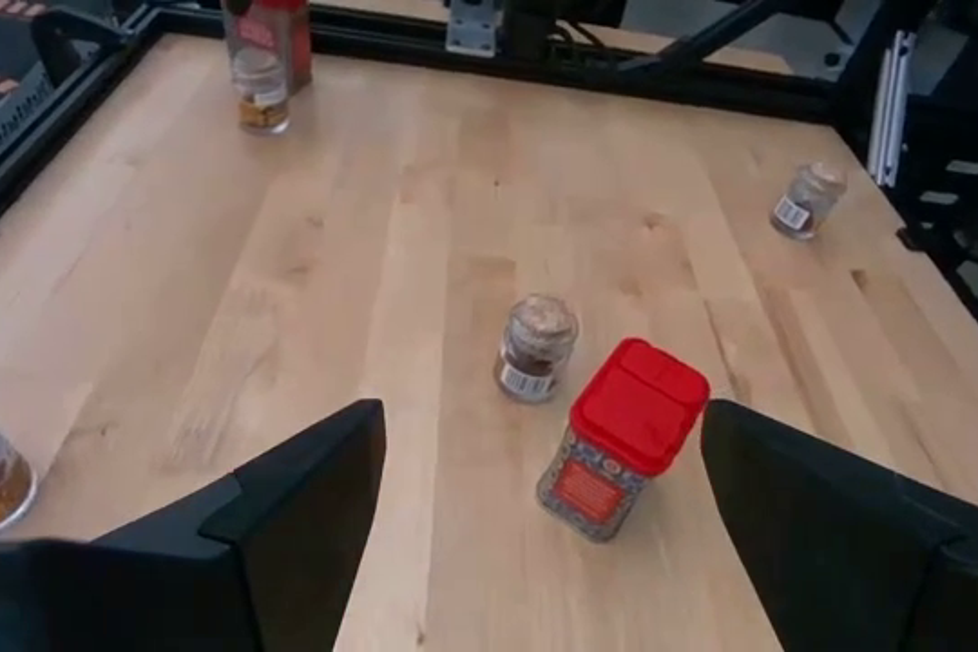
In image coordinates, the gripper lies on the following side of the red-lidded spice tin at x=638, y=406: left.
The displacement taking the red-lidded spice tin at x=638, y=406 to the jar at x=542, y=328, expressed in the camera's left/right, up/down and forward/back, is 37 mm left, 34 mm up and 56 mm forward.
